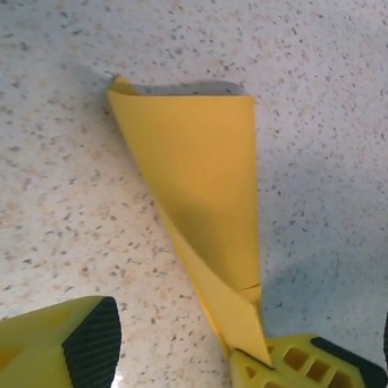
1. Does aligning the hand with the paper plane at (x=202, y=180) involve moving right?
No.
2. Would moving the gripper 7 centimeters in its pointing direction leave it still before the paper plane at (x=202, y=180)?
Yes.
